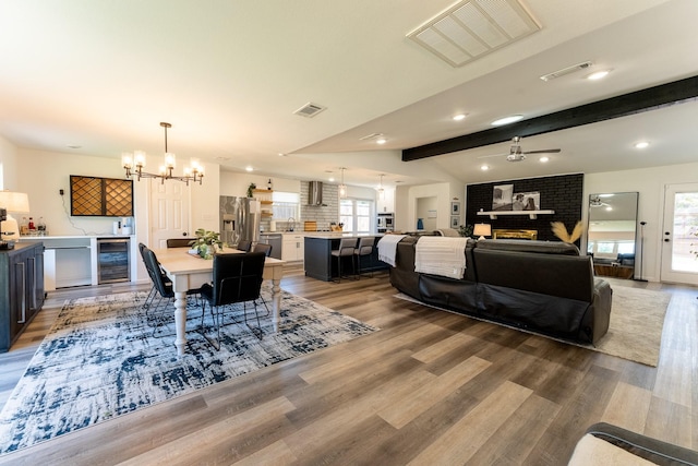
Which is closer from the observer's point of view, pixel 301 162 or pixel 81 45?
pixel 81 45

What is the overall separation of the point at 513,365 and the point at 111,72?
416cm

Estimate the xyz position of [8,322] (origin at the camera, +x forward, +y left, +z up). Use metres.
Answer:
(2.54, 3.08, -0.81)

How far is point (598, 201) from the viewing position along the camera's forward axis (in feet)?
22.2

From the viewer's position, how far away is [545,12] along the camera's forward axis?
1698mm

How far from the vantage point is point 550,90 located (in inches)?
132

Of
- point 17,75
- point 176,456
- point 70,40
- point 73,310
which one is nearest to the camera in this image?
point 176,456

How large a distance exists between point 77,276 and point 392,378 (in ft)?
19.7

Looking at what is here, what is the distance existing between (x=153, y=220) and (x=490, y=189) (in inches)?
344

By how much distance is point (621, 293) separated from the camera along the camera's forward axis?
4.92 m

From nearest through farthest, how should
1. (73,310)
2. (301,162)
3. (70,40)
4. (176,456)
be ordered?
(176,456) → (70,40) → (73,310) → (301,162)

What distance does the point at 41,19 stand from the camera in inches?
66.8

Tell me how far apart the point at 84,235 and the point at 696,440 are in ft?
25.5

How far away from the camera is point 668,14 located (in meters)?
2.05

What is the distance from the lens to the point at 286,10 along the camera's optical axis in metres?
1.65

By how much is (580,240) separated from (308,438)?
8157 millimetres

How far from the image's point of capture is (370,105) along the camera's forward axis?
9.79 ft

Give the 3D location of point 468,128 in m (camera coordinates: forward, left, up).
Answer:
(5.01, -2.13, 1.86)

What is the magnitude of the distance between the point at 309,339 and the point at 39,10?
302cm

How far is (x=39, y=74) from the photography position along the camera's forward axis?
232cm

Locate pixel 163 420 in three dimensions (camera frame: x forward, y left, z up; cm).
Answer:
(173, 114, -115)

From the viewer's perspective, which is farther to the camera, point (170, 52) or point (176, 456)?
point (170, 52)

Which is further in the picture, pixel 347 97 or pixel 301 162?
pixel 301 162
